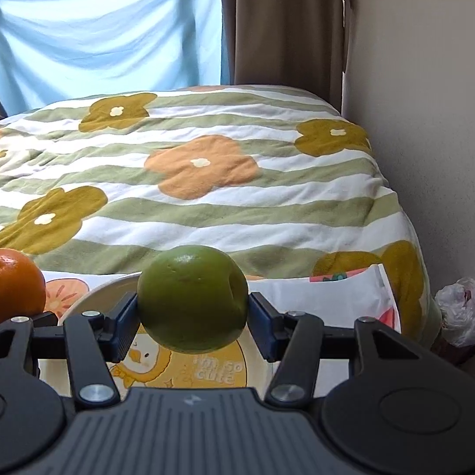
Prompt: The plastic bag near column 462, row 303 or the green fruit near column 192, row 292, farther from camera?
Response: The plastic bag, it's more distant.

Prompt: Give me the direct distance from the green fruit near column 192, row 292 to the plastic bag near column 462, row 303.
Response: Straight line: 74.9 cm.

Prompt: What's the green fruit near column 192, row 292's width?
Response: Roughly 4.4 cm.

